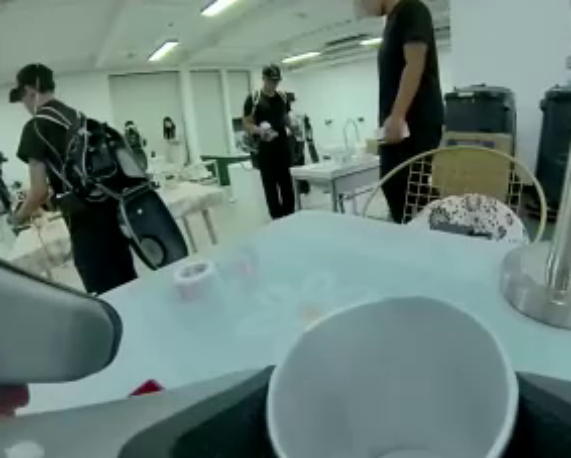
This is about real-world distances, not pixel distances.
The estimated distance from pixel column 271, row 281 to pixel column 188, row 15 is 4.58 m.
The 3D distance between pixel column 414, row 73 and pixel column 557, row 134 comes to 1.43 m.
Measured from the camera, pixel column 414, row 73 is 1.09 m away.
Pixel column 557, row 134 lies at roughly 1.51 m from the camera.
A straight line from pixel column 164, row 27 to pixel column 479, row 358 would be 5.14 m long.
